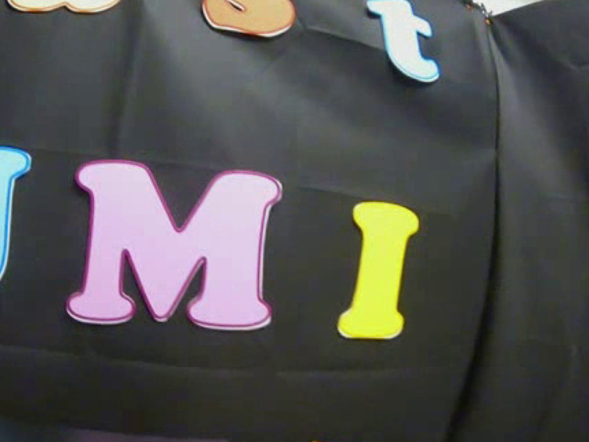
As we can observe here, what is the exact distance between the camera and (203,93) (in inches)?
31.82

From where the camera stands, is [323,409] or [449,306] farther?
[449,306]

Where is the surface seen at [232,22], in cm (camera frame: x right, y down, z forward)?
(-10.7, -48.3, 85.4)

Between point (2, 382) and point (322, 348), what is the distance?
62.4 cm

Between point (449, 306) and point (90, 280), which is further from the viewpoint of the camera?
point (449, 306)

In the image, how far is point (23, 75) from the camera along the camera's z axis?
0.670m

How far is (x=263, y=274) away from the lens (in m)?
0.830

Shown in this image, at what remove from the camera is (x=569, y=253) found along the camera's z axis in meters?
0.943

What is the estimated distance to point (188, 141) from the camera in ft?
2.593

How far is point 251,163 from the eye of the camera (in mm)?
837

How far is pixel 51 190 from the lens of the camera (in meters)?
0.682

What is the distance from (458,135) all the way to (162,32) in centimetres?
75.6

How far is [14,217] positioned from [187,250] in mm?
315

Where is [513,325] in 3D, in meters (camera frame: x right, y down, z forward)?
(0.562, 0.274, 1.000)

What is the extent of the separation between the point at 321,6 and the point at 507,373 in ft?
3.580

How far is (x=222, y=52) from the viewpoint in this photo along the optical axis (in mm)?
836

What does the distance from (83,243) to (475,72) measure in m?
1.128

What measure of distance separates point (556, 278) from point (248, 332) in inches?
29.70

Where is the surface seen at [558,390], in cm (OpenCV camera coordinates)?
(66.2, 42.6, 86.4)

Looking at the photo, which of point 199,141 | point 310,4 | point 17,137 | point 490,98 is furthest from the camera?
point 490,98

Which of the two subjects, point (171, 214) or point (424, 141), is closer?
point (171, 214)

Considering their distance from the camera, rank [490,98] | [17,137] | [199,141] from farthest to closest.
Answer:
1. [490,98]
2. [199,141]
3. [17,137]

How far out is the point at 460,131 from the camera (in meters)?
1.094
